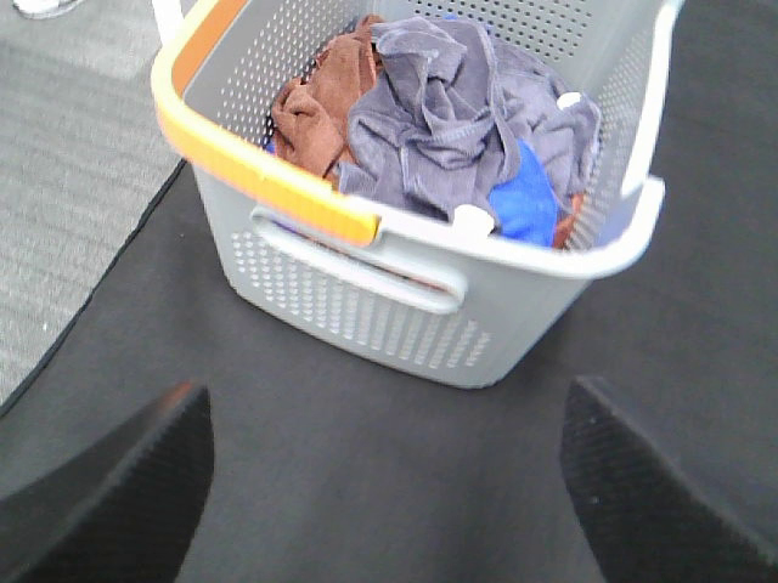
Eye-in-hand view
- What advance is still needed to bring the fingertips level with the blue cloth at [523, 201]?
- 32.5 cm in the pointing direction.
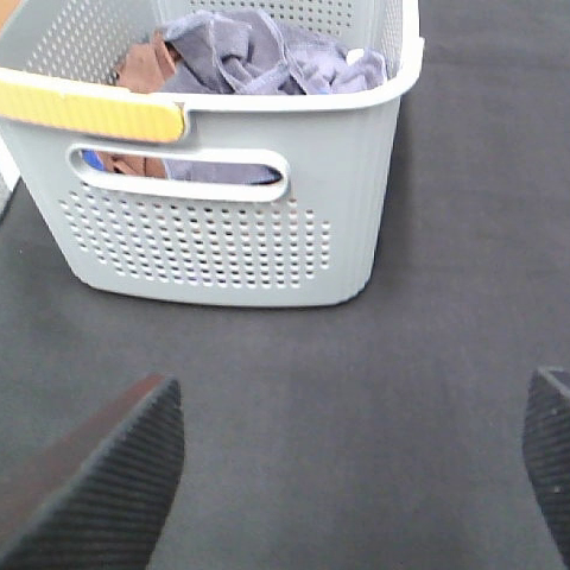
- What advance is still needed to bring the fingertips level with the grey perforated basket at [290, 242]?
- 25.5 cm in the pointing direction.
